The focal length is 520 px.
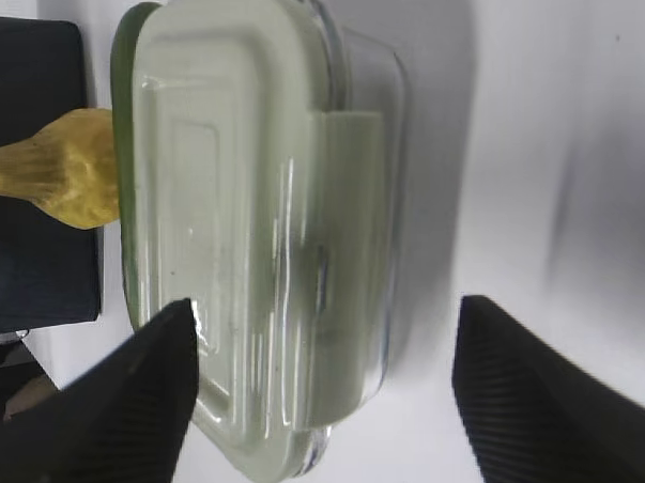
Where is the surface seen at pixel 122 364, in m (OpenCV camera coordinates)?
(-0.033, 0.020, 0.089)

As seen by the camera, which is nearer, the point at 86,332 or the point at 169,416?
the point at 169,416

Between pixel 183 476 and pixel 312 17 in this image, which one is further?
pixel 183 476

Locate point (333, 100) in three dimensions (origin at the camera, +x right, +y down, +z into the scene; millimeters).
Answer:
(3, -35, 127)

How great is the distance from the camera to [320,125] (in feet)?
0.416

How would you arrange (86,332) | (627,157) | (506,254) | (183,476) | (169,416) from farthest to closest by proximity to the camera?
1. (86,332)
2. (183,476)
3. (506,254)
4. (627,157)
5. (169,416)

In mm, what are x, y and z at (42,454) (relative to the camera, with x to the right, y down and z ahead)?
(-34, 26, 65)

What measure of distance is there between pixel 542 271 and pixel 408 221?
0.049 m

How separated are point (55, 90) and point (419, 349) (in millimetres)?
334

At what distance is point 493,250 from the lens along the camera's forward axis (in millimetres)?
156

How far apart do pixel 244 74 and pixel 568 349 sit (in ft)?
0.370

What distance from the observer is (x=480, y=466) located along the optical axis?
107 millimetres

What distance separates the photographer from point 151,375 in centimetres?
9.2

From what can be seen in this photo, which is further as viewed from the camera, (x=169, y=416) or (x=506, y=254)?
(x=506, y=254)

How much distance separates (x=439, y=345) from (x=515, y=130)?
0.074 meters

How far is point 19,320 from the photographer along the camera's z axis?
40.7 cm

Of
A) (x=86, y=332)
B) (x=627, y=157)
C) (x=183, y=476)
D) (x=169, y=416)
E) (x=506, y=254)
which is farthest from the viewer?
(x=86, y=332)

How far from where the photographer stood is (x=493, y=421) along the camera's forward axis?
99 mm

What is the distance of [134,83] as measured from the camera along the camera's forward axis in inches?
7.27

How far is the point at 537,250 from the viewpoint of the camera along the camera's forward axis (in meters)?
0.146

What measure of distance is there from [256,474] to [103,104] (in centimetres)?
30.8

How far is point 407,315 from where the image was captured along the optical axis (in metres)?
0.186

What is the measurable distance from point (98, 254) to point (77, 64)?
14.8 centimetres
